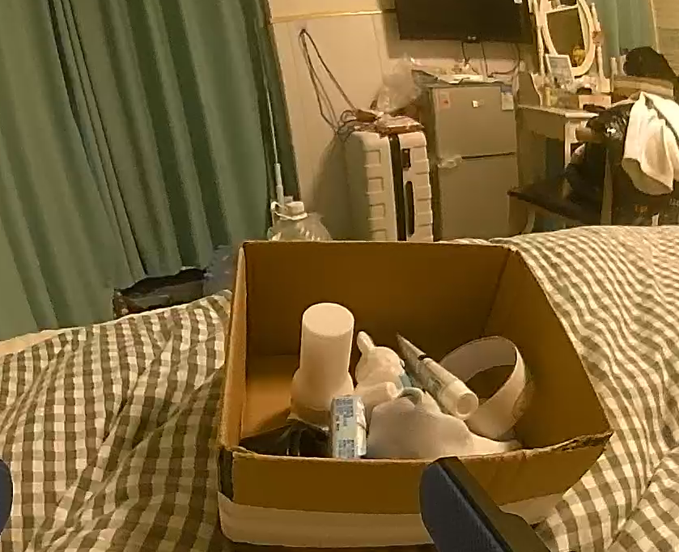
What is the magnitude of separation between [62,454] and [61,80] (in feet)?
5.39

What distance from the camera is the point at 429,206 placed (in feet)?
6.80

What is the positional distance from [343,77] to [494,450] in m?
2.16

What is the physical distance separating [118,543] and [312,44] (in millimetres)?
2236

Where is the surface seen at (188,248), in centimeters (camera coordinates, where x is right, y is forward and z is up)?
(-67.0, 216.5, 12.5)

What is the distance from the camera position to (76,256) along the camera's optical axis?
1.55 m

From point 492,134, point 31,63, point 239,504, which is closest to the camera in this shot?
point 239,504

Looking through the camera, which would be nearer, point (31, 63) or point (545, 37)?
point (31, 63)

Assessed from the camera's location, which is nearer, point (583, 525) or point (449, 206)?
point (583, 525)

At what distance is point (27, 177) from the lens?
49.88 inches

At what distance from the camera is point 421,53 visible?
226.0 cm

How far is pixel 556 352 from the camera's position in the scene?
32.5cm

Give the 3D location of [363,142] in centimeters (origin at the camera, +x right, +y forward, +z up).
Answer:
(10.8, 192.1, 51.6)

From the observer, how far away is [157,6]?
174.2 centimetres

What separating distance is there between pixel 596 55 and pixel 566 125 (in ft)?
2.77

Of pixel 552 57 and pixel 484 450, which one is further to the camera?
pixel 552 57

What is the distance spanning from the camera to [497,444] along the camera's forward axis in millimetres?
317

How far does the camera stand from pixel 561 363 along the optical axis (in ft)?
1.04

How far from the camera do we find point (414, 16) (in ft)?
7.14

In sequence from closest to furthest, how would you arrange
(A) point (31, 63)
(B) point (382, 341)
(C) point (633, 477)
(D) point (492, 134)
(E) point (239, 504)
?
(E) point (239, 504)
(C) point (633, 477)
(B) point (382, 341)
(A) point (31, 63)
(D) point (492, 134)

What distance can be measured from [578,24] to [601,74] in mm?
303

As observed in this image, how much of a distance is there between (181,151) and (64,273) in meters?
0.77

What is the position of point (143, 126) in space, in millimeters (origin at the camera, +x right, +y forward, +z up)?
(-773, 1880, 626)
